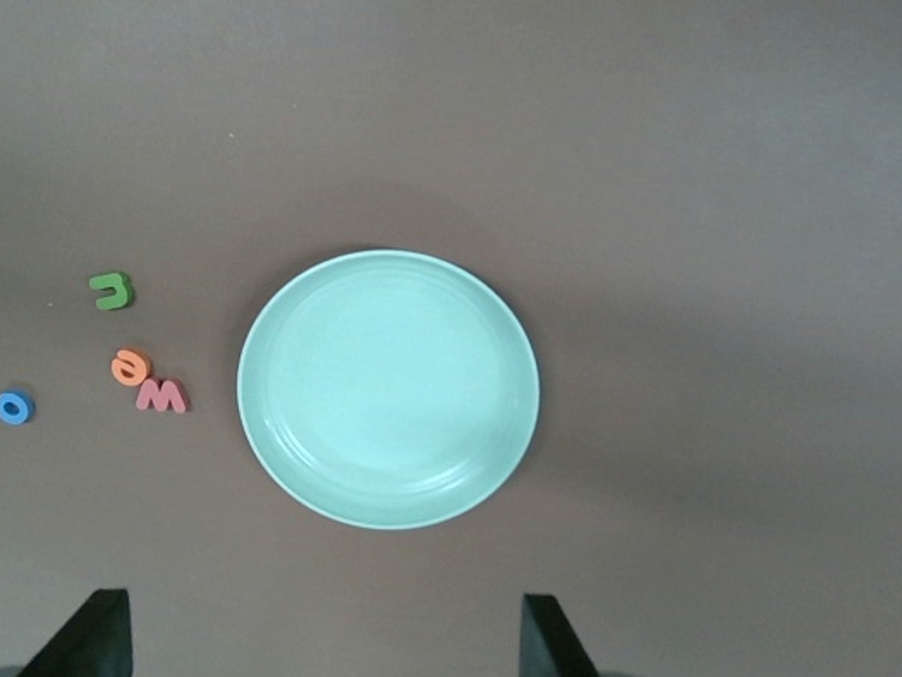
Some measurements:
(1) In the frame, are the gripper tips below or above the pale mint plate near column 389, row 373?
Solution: below
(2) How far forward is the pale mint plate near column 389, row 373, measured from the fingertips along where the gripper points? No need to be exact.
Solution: roughly 30 cm
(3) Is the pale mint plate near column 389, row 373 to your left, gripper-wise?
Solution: no
